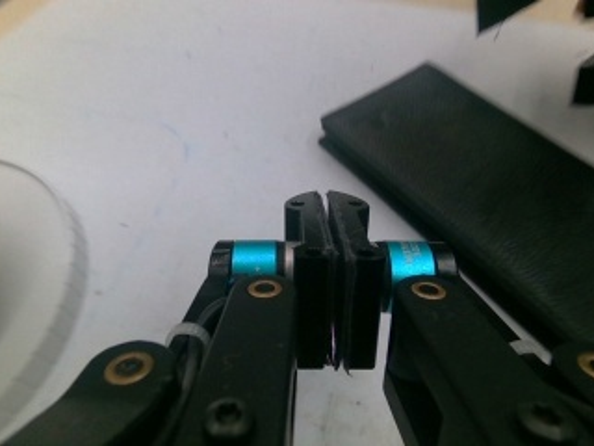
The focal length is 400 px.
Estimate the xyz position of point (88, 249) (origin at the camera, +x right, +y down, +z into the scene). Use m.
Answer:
(-0.096, 0.012, 0.182)

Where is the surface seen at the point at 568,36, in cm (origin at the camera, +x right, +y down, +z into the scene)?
(18.5, -12.7, 27.6)

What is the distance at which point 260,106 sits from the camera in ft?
0.775

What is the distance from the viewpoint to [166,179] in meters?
0.205

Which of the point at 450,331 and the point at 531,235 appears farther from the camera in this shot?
the point at 531,235

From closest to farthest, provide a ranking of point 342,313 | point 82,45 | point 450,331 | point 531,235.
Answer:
point 450,331, point 342,313, point 531,235, point 82,45

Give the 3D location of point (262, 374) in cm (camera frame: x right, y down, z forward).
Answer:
(-0.5, 2.1, 5.5)

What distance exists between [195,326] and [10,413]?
122 millimetres

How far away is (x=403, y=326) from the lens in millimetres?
72

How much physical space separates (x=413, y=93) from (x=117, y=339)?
183 mm

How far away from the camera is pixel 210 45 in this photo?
0.272 metres

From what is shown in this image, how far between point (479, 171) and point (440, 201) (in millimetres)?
27

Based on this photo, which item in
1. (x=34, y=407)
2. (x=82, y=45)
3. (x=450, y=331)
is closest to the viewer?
(x=450, y=331)

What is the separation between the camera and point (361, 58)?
262mm

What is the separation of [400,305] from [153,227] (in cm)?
14.5

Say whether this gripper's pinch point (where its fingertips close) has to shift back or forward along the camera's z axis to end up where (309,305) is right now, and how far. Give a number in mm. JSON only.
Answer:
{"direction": "back", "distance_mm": 27}

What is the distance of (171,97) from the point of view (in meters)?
0.242

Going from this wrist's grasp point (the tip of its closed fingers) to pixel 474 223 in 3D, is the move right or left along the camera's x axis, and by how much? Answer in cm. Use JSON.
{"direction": "right", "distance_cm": 6.7}

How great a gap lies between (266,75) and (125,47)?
0.104m

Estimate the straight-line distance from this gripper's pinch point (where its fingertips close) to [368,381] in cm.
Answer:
6.5

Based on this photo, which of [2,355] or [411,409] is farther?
[2,355]

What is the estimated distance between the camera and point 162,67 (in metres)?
0.258

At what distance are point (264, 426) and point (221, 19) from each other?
0.301 metres

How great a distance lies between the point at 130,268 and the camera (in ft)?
0.578

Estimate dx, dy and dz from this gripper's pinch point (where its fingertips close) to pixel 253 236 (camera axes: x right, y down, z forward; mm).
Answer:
(-27, -1, 72)

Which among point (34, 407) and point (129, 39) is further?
point (129, 39)

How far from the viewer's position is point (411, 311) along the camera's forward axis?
6.9 centimetres
